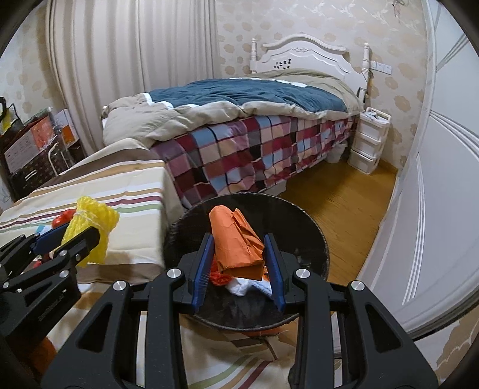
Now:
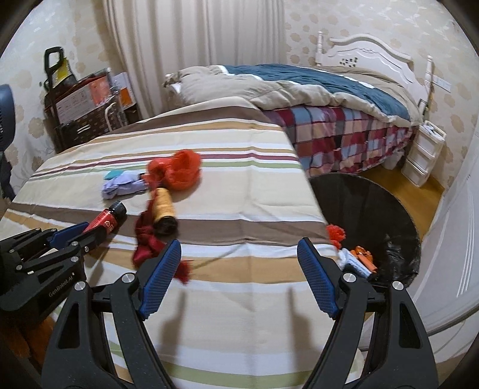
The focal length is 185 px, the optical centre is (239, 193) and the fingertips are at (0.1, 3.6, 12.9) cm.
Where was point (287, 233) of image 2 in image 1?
[125, 275]
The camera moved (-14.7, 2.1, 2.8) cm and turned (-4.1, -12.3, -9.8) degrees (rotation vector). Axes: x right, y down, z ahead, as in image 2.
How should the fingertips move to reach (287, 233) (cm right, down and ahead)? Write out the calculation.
Match in image 1: (125, 275)
Lens distortion: too large to triangulate
Estimated depth ≈ 16.3 cm
Right of the camera ≈ 4.4 cm
Down from the camera ≈ 3.7 cm
Offset = (right, down, depth) - fingertips = (4.4, 3.7, 16.3) - (0.1, 3.6, 12.9) = (4.3, 0.1, 3.4) cm
Would the fingertips close on that exact spot? no
